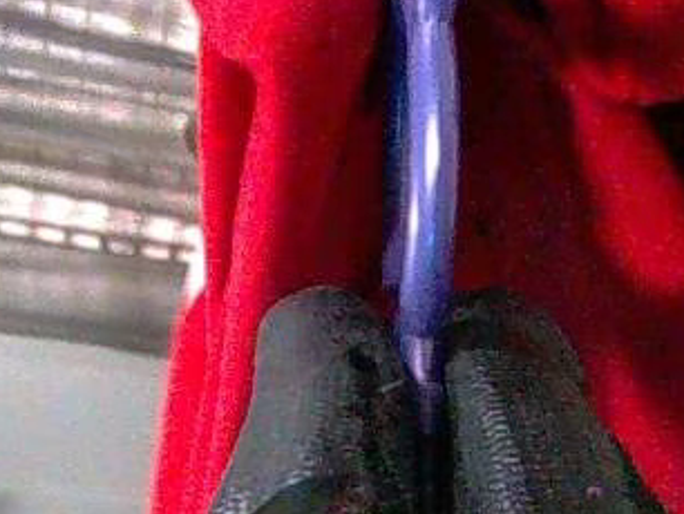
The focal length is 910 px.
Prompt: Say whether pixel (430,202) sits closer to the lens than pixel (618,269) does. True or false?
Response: True.

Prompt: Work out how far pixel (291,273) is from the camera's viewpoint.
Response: 104 mm.

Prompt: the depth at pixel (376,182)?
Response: 110 mm.

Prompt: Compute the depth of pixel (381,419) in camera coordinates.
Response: 71 mm.

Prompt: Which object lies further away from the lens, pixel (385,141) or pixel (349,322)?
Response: Pixel (385,141).

